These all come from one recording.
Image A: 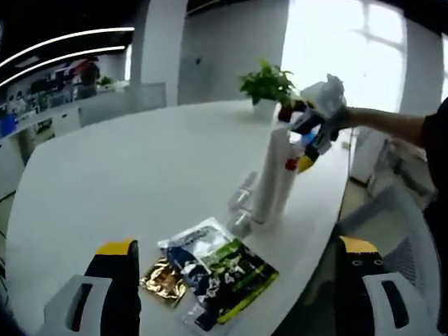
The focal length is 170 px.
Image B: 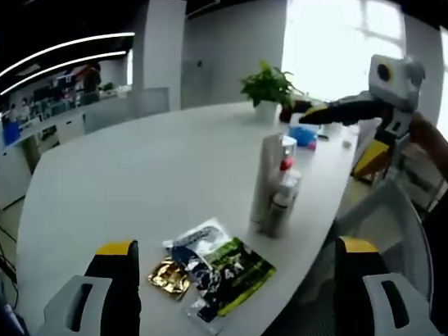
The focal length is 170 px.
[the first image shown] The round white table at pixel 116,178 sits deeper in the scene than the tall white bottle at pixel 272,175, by 16 cm.
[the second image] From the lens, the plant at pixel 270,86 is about 91 cm away.
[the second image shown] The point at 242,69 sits 239 cm from the camera.
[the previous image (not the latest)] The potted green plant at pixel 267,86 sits 91 cm from the camera.
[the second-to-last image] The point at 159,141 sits 61 cm from the camera.
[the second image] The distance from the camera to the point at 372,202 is 24 cm.
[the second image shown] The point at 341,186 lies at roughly 44 cm from the camera.
